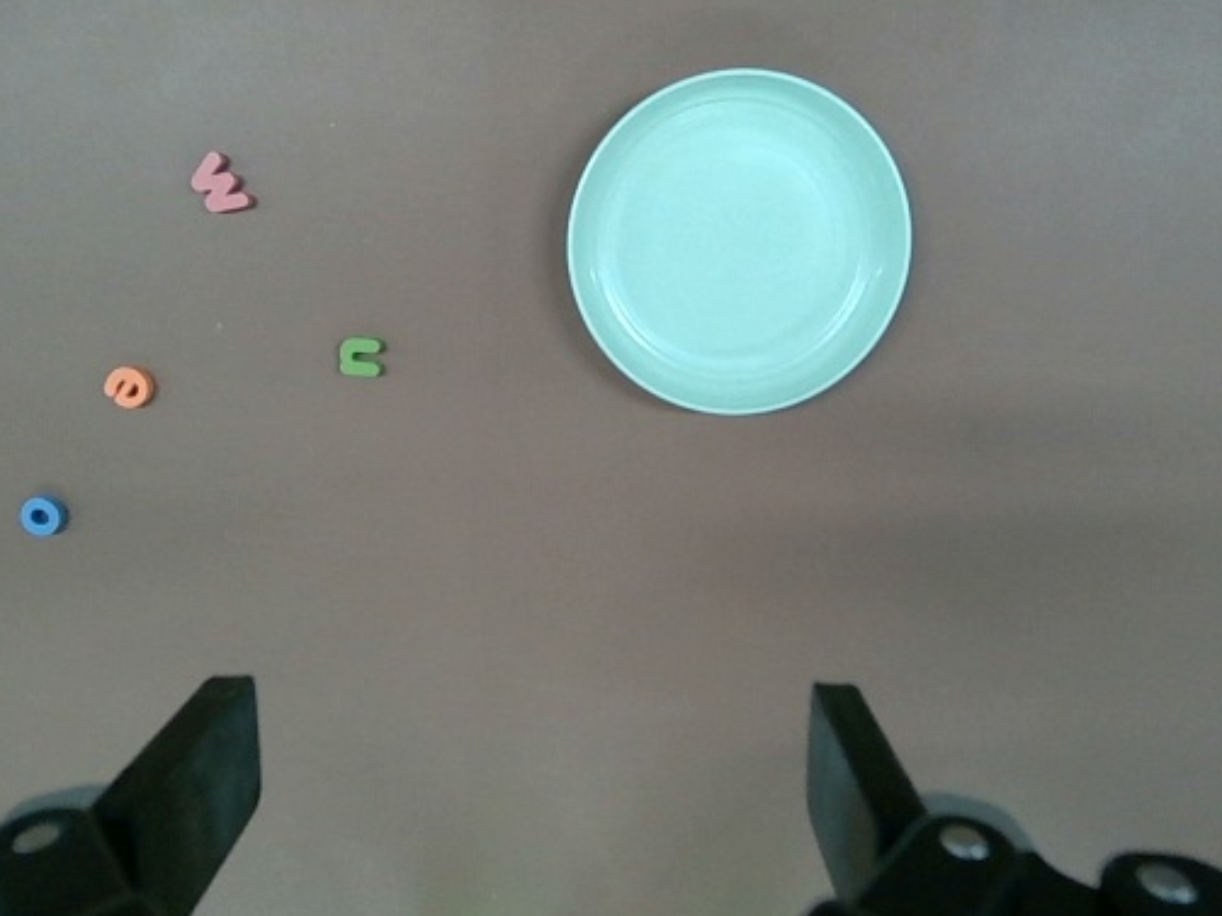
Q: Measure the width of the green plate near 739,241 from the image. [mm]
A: 198 millimeters.
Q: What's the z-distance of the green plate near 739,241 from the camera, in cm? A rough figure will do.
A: 56 centimeters.
